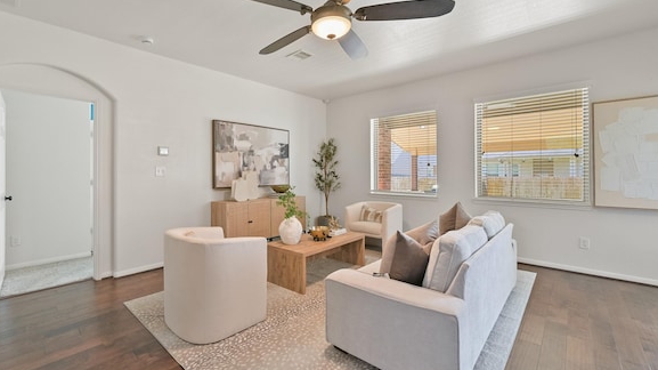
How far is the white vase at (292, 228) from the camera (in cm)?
322.5
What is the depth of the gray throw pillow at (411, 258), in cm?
190.8
